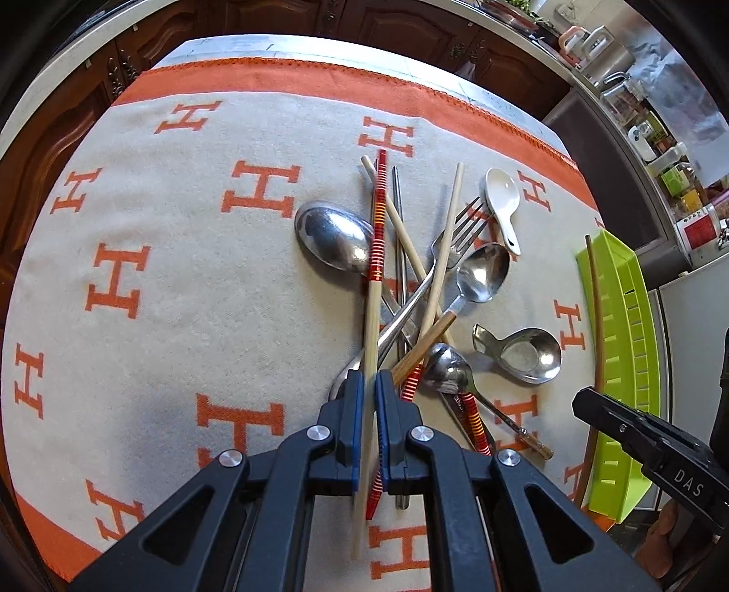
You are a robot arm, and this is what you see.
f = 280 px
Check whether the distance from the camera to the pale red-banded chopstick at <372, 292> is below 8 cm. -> no
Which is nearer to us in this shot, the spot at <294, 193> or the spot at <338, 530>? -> spot at <338, 530>
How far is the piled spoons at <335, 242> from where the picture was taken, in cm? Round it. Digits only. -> 15
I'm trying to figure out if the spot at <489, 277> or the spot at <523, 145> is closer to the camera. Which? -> spot at <489, 277>
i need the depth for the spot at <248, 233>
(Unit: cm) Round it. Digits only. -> 15
